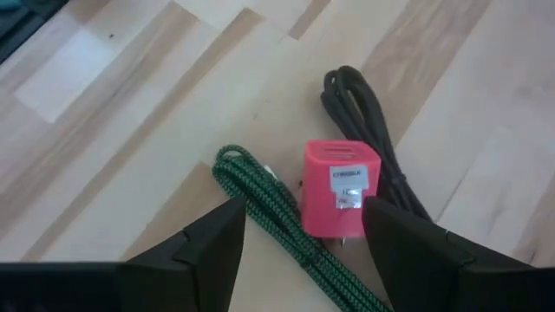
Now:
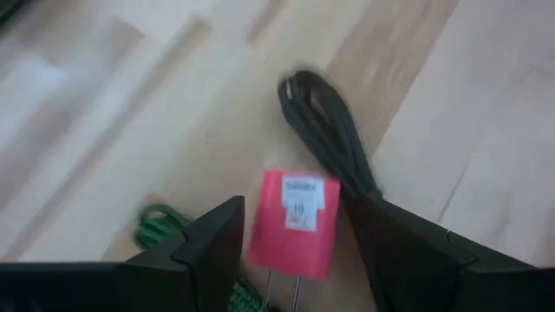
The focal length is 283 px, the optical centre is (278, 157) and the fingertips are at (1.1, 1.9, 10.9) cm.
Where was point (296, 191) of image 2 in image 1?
[342, 178]
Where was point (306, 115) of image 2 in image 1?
[347, 106]
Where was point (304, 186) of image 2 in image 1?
[350, 173]
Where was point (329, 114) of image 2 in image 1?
[365, 107]
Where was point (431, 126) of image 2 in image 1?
[448, 124]
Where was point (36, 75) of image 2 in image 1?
[95, 49]
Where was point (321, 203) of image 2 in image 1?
[365, 183]
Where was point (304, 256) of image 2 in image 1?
[351, 226]
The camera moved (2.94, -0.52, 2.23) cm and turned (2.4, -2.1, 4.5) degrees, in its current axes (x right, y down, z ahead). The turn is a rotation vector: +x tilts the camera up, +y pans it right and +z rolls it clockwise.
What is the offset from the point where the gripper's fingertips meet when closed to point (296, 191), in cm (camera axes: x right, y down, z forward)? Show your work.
Same point in image 1: (342, 178)
Lens distortion: small
Without the rotation = (342, 178) rotated by (-2.4, 2.1, -4.5) degrees = (355, 185)
Disparity in x = 355 - 296 = 59 px
Pixels from centre = 355 - 278 = 77 px
Depth = (focal length · move right - pixels from centre · move ahead) / disparity = (283 · 2.94 - 77 · 2.23) / 59 = (832.02 - 171.71) / 59 = 660.31 / 59 = 11.2 cm
Right of the camera = (x - centre x) · depth / focal length = (296 - 278) · 11.2 / 283 = 0.7 cm
Down from the camera = (y - centre y) · depth / focal length = (191 - 157) · 11.2 / 283 = 1.3 cm
From the fingertips = (right, down, depth) - fingertips = (0.7, 1.3, 11.2) - (1.1, 1.9, 10.9) = (-0.4, -0.6, 0.3) cm
Would closing now pinch that exact spot? yes
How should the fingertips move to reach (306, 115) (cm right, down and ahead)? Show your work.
Same point in image 1: (347, 106)
Lens distortion: small
Without the rotation = (347, 106) rotated by (-2.4, 2.1, -4.5) degrees = (354, 112)
Disparity in x = 354 - 306 = 48 px
Pixels from centre = 354 - 278 = 76 px
Depth = (focal length · move right - pixels from centre · move ahead) / disparity = (283 · 2.94 - 76 · 2.23) / 48 = (832.02 - 169.48) / 48 = 662.54 / 48 = 13.8 cm
Right of the camera = (x - centre x) · depth / focal length = (306 - 278) · 13.8 / 283 = 1.4 cm
Down from the camera = (y - centre y) · depth / focal length = (115 - 157) · 13.8 / 283 = -2.0 cm
From the fingertips = (right, down, depth) - fingertips = (1.4, -2.0, 13.8) - (1.1, 1.9, 10.9) = (0.3, -3.9, 2.9) cm
Would closing now pinch that exact spot? no
